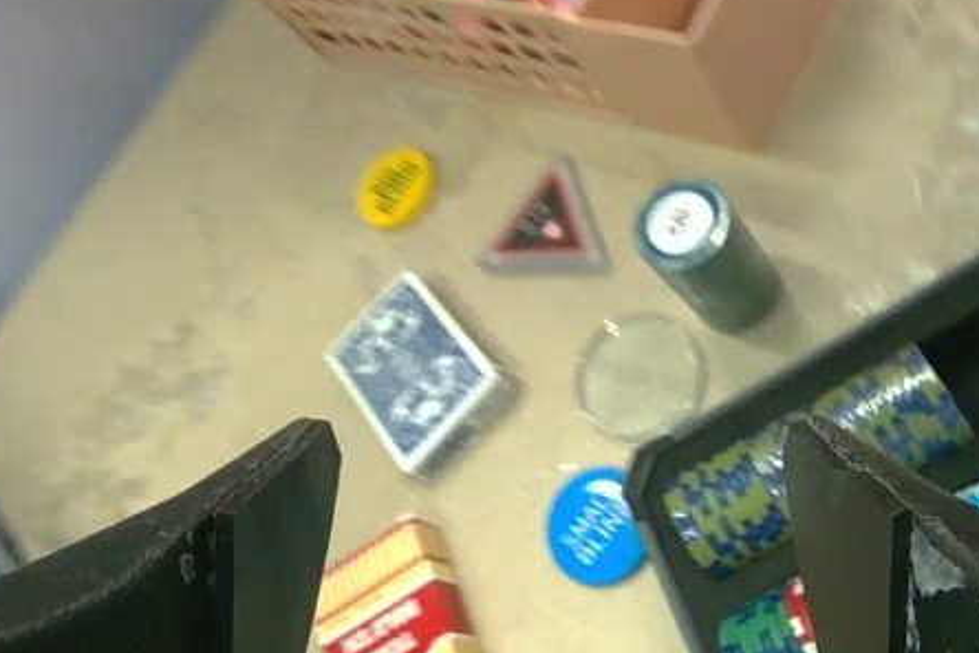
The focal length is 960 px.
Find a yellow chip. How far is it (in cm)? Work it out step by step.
Pixel: (397, 182)
Endpoints: (371, 221), (422, 153)
Size in the image = √((422 - 371)² + (221 - 153)²) = 85 px
Actual size ≈ 4.8 cm
Distance from the camera = focal length × actual size / size in the image = 960 × 4.8 / 85 = 54.2 cm
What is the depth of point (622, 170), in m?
0.478
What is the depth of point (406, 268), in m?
0.521
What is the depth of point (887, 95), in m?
0.426
